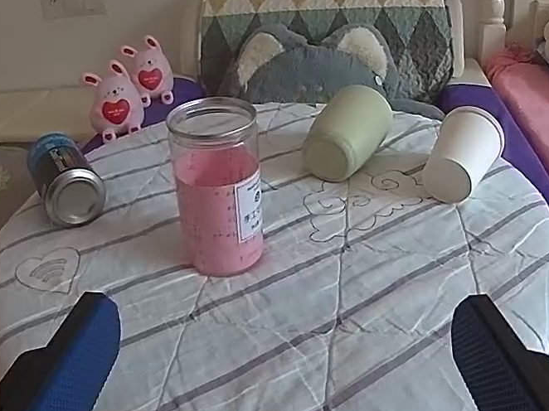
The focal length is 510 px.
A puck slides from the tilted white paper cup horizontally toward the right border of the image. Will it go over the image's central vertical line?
no
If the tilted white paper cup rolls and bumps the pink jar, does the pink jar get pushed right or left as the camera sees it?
left
